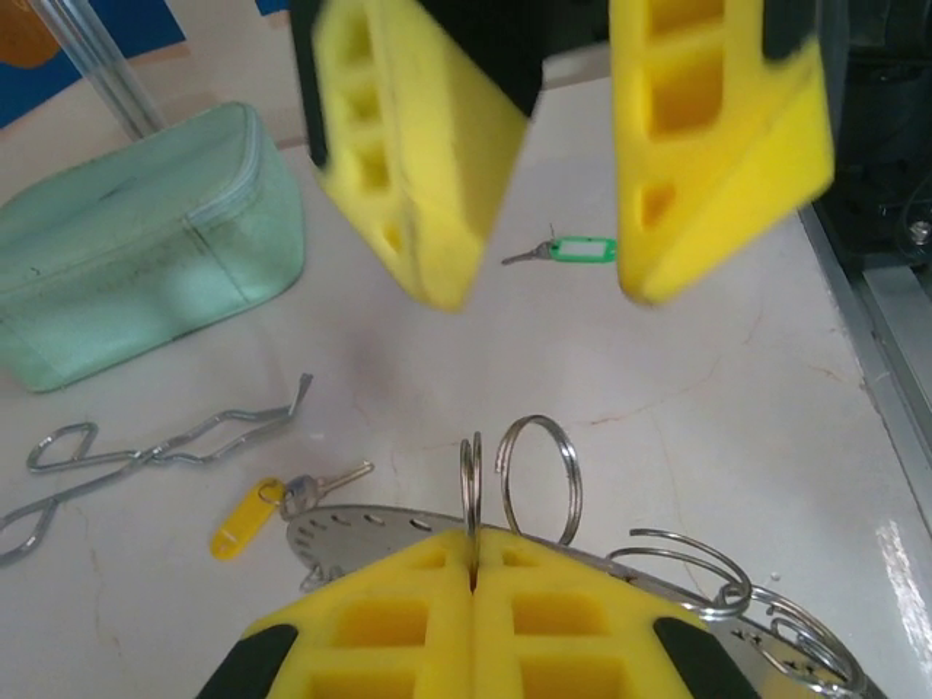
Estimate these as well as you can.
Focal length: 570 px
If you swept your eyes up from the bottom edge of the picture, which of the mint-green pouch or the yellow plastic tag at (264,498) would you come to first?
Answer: The yellow plastic tag
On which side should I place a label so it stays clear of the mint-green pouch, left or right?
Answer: Right
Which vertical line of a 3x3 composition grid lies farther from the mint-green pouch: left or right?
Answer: Right
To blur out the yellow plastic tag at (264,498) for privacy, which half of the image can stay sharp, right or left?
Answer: Right
